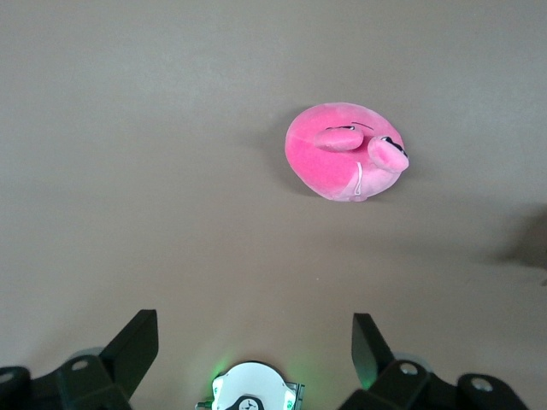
Operator: What's the distance from the claw tips to the toy at (344, 149)?
Robot: 30.4 centimetres
